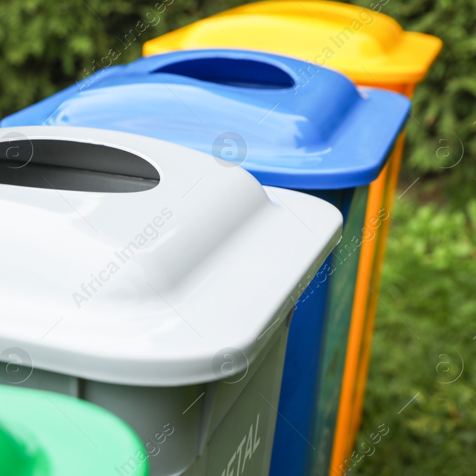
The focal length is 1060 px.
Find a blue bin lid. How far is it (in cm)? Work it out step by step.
Position in the image: (241, 114)
Endpoints: (4, 118), (396, 135)
Size in pixels = sqrt((396 - 4)^2 + (135 - 118)^2) = 392 px
Physical size ≈ 40.1 cm
Distance = focal length * physical size / size in pixels = 1060 * 40.1 / 392 = 108.4 cm
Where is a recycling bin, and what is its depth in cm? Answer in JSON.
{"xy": [363, 65], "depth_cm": 131.4}
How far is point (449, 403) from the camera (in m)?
1.738
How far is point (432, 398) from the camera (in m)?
1.754
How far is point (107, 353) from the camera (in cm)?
74.5
